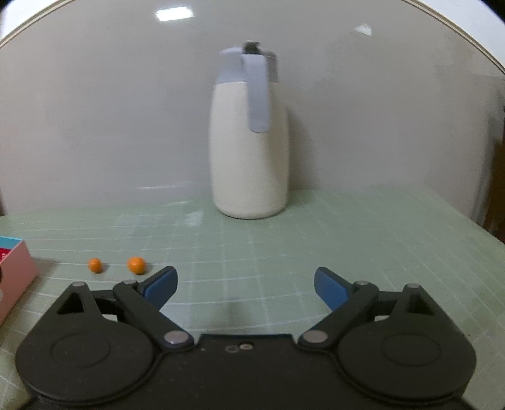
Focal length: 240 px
<question>Find the true width of the tall cream thermos jug.</question>
<answer>Something like 0.12 metres.</answer>
<question>Checking: how far is the grey handle from my camera right now?</question>
<answer>Around 0.24 metres.</answer>
